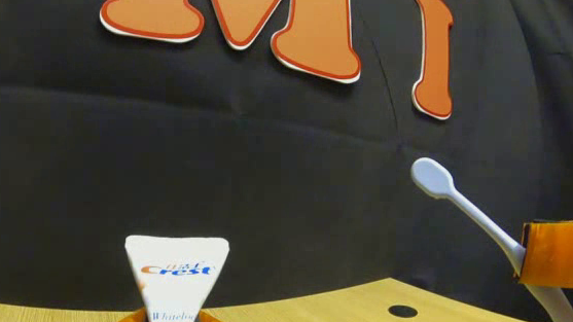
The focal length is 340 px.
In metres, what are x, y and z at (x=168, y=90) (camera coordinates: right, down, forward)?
(-0.132, -0.095, 0.353)

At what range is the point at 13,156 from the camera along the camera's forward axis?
0.872ft

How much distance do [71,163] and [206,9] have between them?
10.65 inches

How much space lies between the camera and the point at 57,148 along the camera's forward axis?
11.52 inches

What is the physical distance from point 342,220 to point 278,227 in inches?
4.61

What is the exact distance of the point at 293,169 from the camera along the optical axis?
0.456m

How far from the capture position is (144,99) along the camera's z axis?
340 mm

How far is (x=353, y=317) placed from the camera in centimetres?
45.6

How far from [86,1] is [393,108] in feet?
1.621

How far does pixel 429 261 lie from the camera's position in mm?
690

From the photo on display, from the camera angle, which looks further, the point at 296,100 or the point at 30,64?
the point at 296,100

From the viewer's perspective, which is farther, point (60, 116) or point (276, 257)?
point (276, 257)

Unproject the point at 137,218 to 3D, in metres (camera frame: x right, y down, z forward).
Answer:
(-0.172, 0.078, 0.350)

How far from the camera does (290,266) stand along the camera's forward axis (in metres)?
0.479

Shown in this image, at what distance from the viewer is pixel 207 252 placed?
0.154 m

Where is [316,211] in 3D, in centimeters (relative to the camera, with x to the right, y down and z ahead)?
(4.7, 8.3, 48.5)

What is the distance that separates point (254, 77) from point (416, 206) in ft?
1.408

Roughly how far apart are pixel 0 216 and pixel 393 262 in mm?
670

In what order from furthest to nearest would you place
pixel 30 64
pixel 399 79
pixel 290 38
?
pixel 399 79
pixel 290 38
pixel 30 64

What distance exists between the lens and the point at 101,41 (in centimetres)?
30.6

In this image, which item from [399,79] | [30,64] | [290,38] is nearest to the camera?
[30,64]

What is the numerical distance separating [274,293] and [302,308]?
5.4 cm
